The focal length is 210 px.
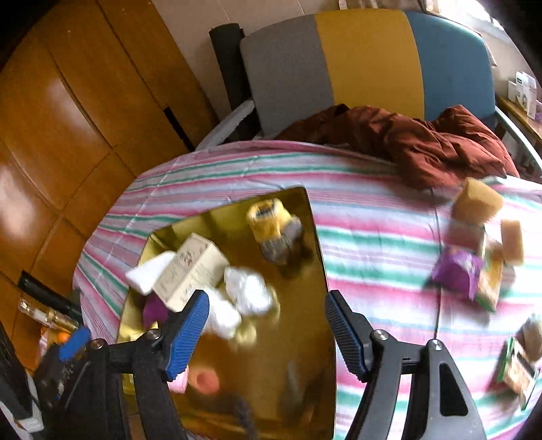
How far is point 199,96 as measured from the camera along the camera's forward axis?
3.763ft

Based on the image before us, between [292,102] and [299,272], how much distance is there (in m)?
0.842

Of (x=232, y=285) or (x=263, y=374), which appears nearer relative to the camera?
(x=263, y=374)

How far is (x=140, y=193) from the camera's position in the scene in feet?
1.779

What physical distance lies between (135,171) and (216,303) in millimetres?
987

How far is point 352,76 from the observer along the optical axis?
1.950 feet

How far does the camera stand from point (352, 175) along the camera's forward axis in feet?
0.984

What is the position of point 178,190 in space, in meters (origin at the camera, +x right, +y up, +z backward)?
(-0.213, 0.107, -0.457)

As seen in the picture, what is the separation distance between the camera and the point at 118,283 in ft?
1.110

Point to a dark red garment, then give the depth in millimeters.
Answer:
(423,149), 224 millimeters

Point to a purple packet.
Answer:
(457,271)

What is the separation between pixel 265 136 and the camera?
0.922 m

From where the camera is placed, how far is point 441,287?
0.164 meters

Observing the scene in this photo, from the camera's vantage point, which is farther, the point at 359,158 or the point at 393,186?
the point at 359,158

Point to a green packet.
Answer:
[518, 366]

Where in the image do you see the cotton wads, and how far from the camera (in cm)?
(247, 291), 20.9 cm

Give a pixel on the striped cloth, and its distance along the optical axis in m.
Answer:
(373, 237), 0.230 m

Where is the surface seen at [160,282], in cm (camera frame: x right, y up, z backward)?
(-13.6, -5.9, -23.4)

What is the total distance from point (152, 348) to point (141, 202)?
55.4cm

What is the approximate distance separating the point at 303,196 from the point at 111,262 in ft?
1.464

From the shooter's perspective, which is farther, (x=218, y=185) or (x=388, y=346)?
(x=218, y=185)

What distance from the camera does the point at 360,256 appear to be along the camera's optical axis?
0.728ft

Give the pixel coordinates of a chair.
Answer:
(366, 61)
